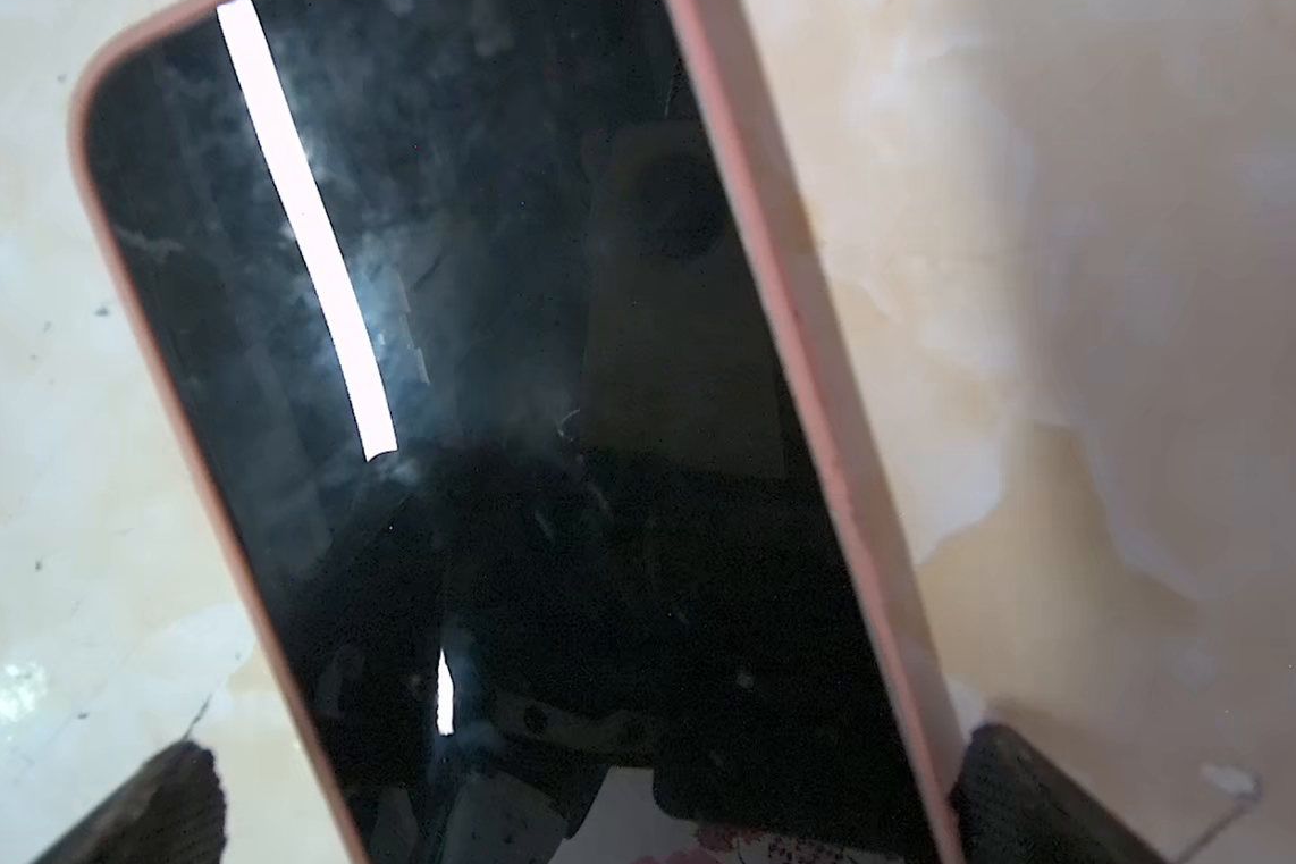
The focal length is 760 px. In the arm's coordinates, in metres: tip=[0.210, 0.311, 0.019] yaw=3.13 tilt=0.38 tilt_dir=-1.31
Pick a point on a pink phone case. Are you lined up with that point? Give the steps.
Pink phone case: at (809, 324)
Spot straight below the gripper: (577, 764)
Offset right in the image ≈ 0.028 m
Offset up in the image ≈ 0.052 m
Image right, in the arm's axes = (cos(yaw), sin(yaw)) = (cos(3.13), sin(3.13)) = (-1.000, 0.012)
Image up, in the arm's axes = (-sin(yaw), cos(yaw)) = (-0.012, -1.000)
Move = offset right · image right + offset up · image up = 0.028 · (-1.000, 0.012) + 0.052 · (-0.012, -1.000) = (-0.029, -0.052) m
Target = tip + move = (0.210, 0.311) + (-0.029, -0.052) = (0.181, 0.259) m
Length of the move = √((-0.029)² + (-0.052)²) = 0.060 m
Lined up (within 0.02 m)? 0.060 ≥ 0.02, so no
